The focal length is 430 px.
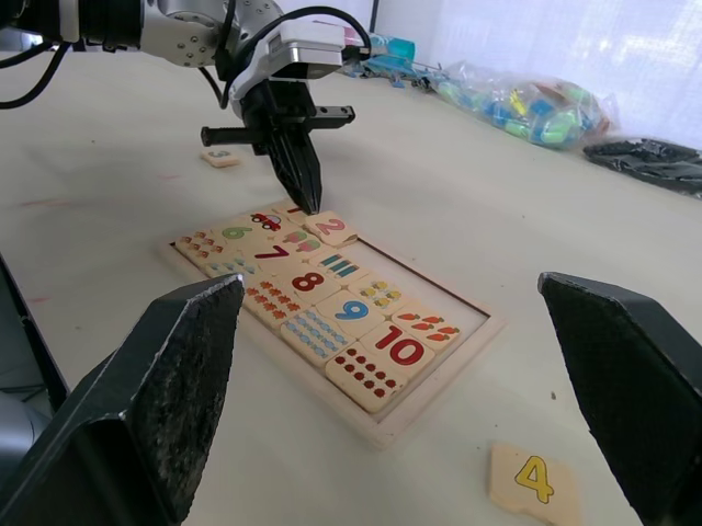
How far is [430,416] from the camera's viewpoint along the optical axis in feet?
0.73

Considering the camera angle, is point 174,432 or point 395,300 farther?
point 395,300

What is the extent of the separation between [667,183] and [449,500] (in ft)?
1.99

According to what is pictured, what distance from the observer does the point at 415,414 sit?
0.22 meters

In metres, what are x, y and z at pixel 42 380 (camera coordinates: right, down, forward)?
(-0.161, 0.064, 0.224)

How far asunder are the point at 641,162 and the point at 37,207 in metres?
0.73

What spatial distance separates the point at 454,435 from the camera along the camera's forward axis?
214mm

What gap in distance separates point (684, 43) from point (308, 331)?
97.7cm

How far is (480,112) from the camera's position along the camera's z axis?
29.58 inches

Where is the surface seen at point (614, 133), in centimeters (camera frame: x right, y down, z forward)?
(43.9, -20.9, 68.9)

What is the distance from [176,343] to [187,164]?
1.285 feet

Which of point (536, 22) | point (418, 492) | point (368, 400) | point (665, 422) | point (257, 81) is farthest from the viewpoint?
point (536, 22)

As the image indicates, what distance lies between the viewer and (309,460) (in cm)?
19.3

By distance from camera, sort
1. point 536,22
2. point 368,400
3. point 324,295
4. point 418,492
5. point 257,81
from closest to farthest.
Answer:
point 418,492 → point 368,400 → point 324,295 → point 257,81 → point 536,22

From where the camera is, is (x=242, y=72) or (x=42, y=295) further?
(x=242, y=72)

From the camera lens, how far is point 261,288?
11.01 inches

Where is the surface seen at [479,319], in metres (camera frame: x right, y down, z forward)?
(0.091, 0.040, 0.292)

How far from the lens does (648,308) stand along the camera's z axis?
7.4 centimetres

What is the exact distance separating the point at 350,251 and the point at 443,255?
0.08 meters

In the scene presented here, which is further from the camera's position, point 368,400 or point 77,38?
point 77,38

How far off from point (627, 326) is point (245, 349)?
0.20 meters

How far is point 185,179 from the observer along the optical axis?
0.40 meters

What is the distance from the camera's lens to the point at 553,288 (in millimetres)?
96
